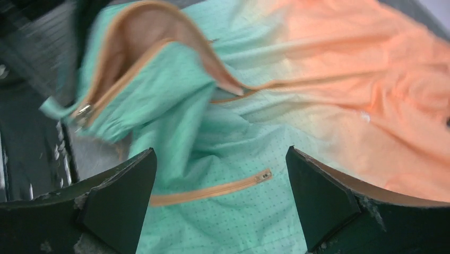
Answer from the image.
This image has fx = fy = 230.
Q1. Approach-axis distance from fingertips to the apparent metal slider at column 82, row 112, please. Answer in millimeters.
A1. Roughly 44mm

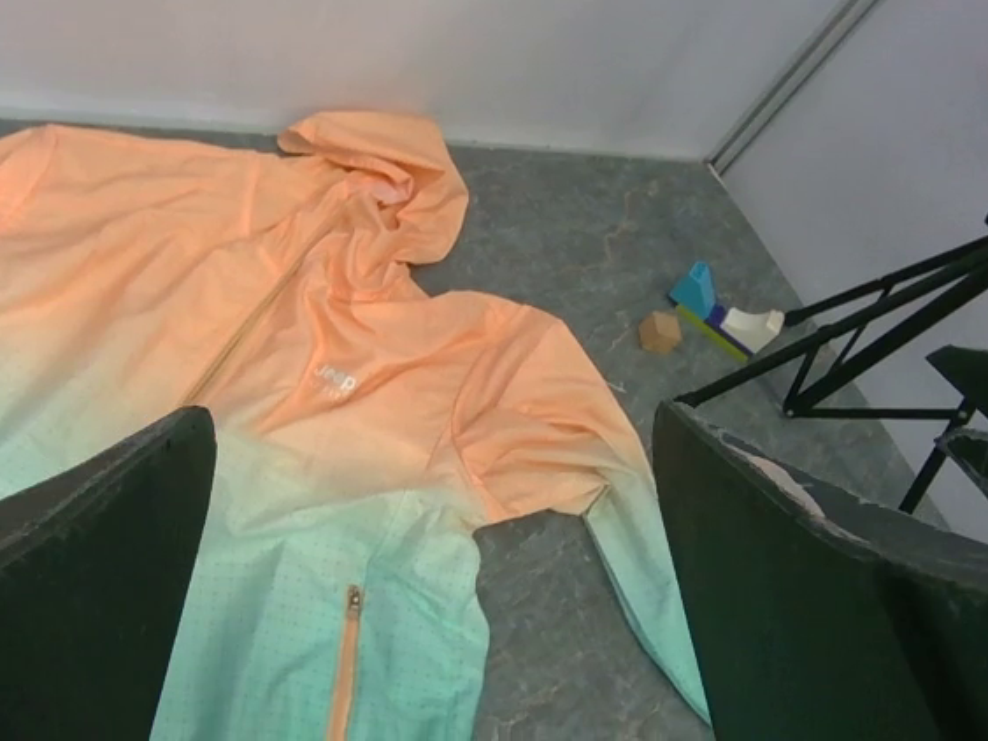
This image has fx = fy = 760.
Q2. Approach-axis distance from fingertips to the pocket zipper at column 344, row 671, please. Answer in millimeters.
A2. Roughly 56mm

